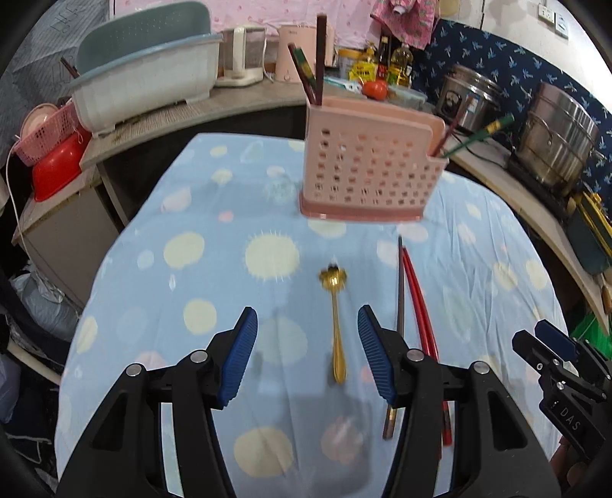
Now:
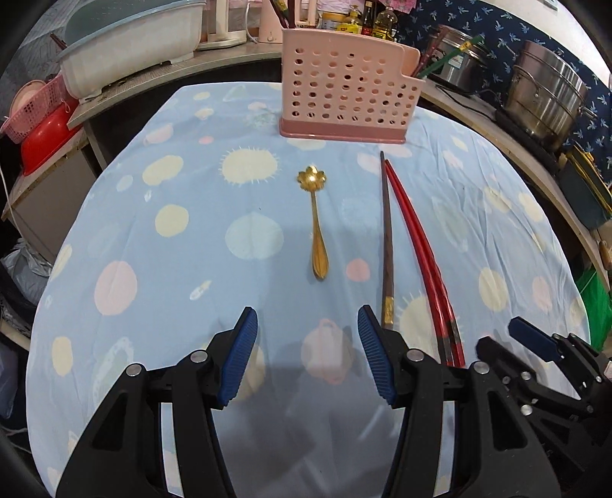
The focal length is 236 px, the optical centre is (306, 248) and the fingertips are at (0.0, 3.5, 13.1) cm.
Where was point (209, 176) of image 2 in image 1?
[232, 266]
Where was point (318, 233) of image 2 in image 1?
[337, 338]
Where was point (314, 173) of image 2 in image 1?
[336, 274]
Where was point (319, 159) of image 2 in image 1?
[340, 251]
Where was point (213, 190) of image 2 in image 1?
[237, 284]
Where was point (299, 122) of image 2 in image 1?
[321, 203]
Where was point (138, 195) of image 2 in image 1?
[162, 280]
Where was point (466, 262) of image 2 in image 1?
[467, 353]
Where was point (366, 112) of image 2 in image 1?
[388, 194]
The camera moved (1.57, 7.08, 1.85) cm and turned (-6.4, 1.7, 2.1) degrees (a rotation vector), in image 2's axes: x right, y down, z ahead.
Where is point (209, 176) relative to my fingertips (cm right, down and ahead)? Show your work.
In image 1: (232, 266)
Lens distortion: too large to triangulate
Depth by eye ≈ 22.3 cm
Right of the camera ≈ -10.2 cm
Down from the camera ≈ -7.5 cm
From the fingertips = (right, down, depth) - fingertips = (-10.2, -7.5, 22.3) - (0.0, 3.5, 13.1) = (-10.2, -11.0, 9.2) cm
Between the fingers? no
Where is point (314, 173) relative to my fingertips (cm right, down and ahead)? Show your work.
In image 1: (336, 274)
Lens distortion: small
Without the rotation = (336, 274) rotated by (6.4, -1.7, -2.1) degrees = (329, 247)
Parallax in y = 247 - 173 = 74 px
Pixels from centre = 247 - 248 = -1 px
Depth = (focal length · move down - pixels from centre · move ahead) / parallax = (236 · 7.08 - (-1) · 1.85) / 74 = (1670.88 - (-1.85)) / 74 = 1672.73 / 74 = 22.6 cm
Right of the camera ≈ 0.8 cm
Down from the camera ≈ -7.4 cm
From the fingertips = (right, down, depth) - fingertips = (0.8, -7.4, 22.6) - (0.0, 3.5, 13.1) = (0.8, -10.9, 9.5) cm
Between the fingers? no
